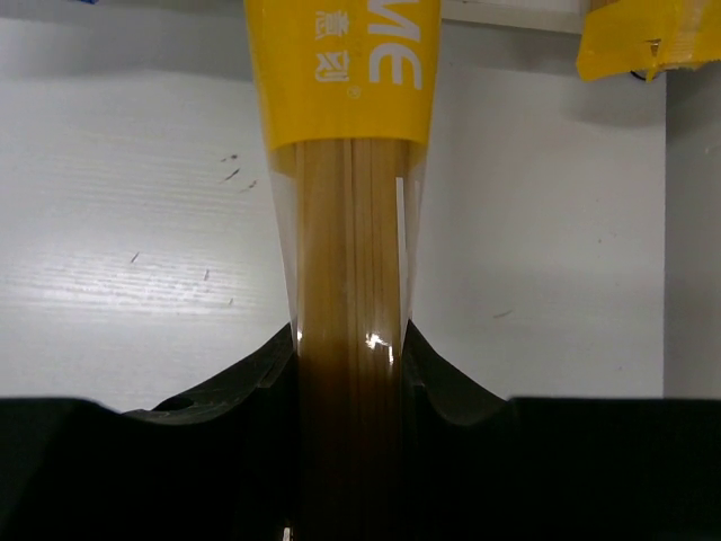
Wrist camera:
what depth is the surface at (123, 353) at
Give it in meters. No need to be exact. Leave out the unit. 0.27
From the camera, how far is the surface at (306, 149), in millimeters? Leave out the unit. 121
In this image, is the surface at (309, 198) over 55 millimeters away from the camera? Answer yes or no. Yes
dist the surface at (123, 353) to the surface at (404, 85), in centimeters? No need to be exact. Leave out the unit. 25
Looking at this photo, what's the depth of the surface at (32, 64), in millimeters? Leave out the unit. 284
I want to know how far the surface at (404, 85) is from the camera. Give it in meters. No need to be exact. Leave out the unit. 0.12
